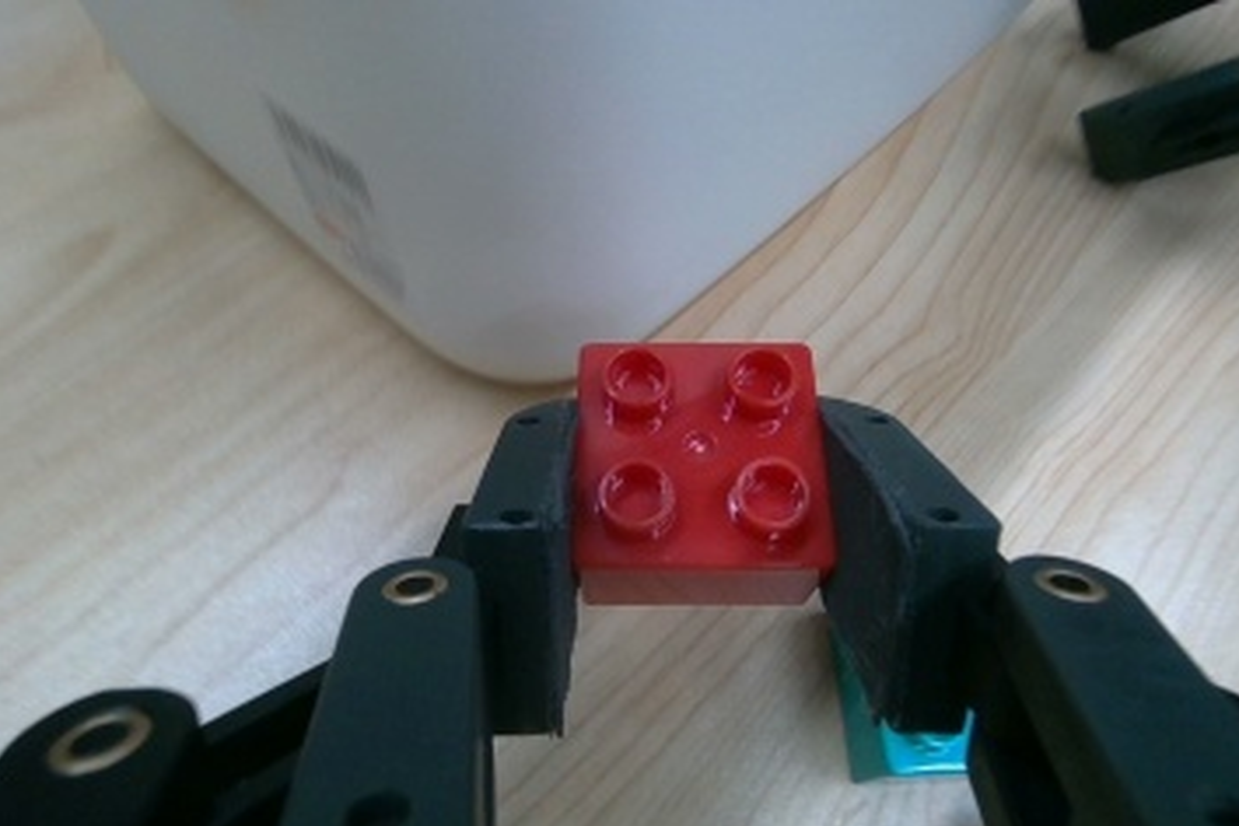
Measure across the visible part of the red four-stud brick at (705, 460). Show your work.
Actual span ~ 3.4 cm
Opposite edges: (705, 344), (705, 603)
Apparent span = 603 - 344 = 259 px
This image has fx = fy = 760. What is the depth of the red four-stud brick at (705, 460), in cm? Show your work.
Depth = focal length * actual span / apparent span = 760 * 3.4 / 259 = 10.0 cm
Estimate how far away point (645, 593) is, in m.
0.10
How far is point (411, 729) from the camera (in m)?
0.05
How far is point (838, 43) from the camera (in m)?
0.14
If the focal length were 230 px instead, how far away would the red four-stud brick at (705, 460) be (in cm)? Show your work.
Depth = focal length * actual span / apparent span = 230 * 3.4 / 259 = 3.0 cm
